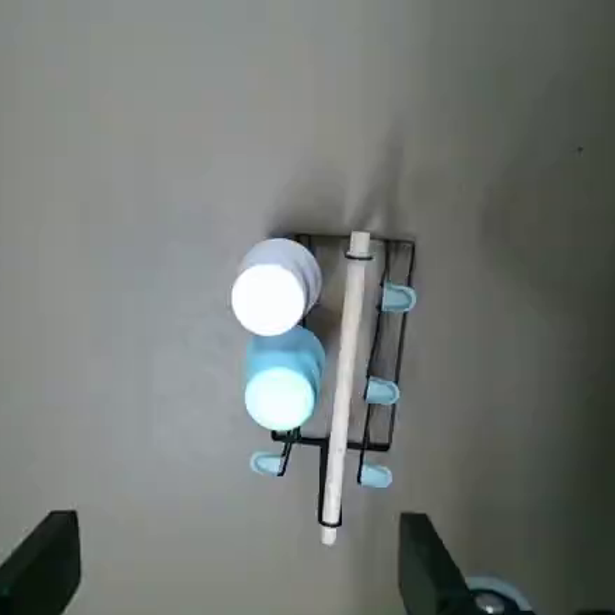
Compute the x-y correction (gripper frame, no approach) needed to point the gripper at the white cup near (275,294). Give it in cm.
right 0.7, up 5.5
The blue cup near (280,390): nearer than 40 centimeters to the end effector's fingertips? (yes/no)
Yes
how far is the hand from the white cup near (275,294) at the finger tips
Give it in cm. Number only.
27.1
